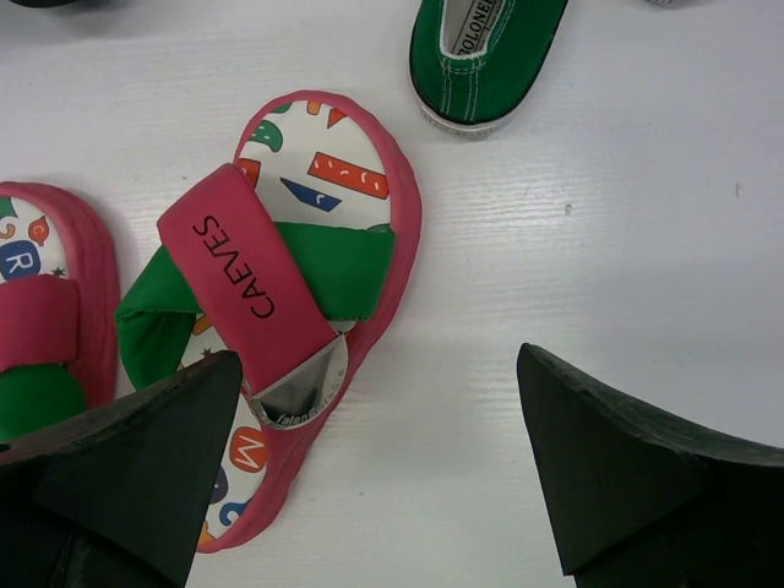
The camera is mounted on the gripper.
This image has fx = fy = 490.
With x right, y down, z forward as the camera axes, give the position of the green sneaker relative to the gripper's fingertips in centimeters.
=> (3.8, -11.4, 4.0)
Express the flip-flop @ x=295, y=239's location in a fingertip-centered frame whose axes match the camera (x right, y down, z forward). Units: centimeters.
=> (-3.7, -4.4, 6.1)
